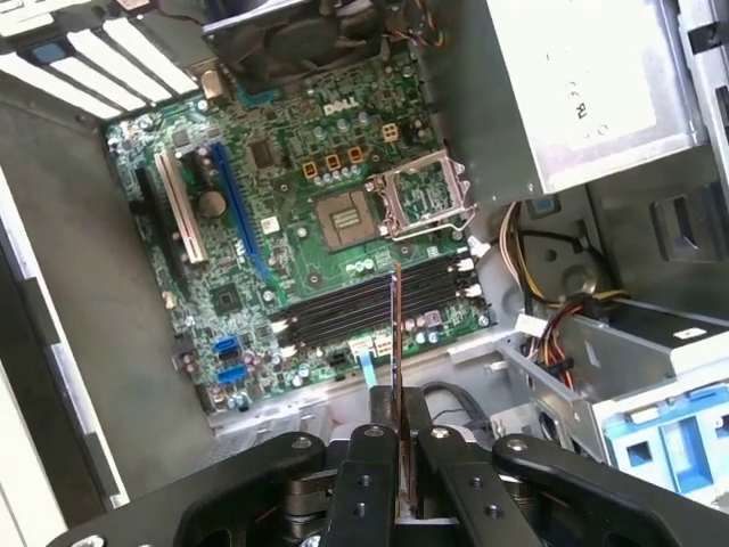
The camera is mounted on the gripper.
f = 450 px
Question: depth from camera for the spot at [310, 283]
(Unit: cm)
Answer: 36.0 centimetres

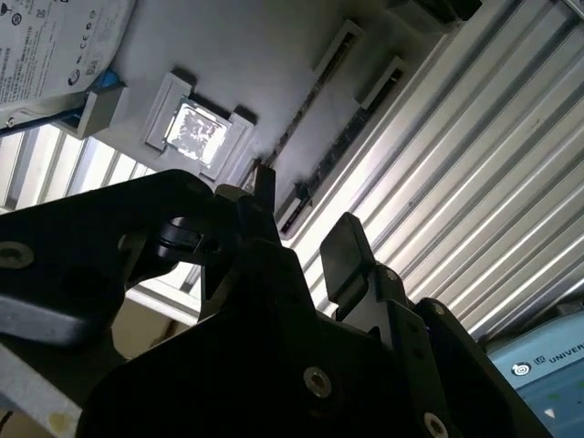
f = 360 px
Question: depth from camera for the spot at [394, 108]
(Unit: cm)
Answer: 25.4 centimetres

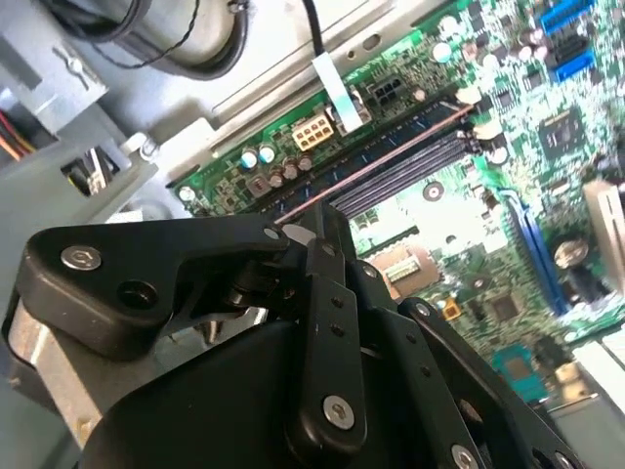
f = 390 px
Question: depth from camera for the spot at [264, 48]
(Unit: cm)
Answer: 19.6 centimetres

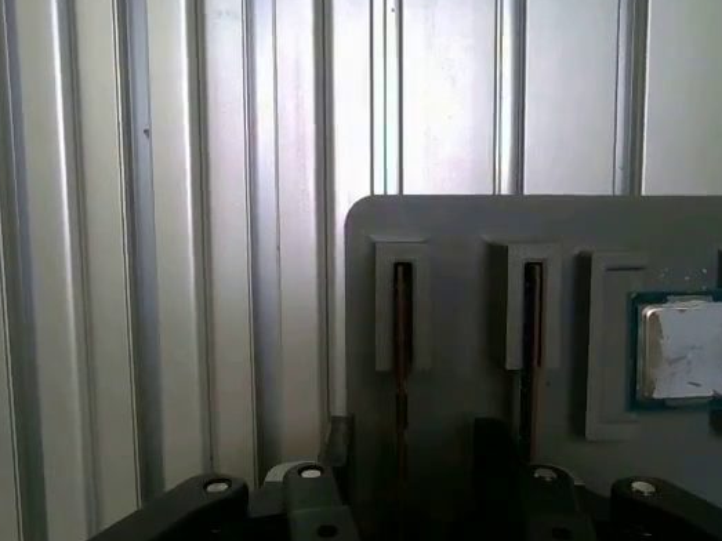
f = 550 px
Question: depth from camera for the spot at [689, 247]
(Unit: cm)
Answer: 16.5 centimetres

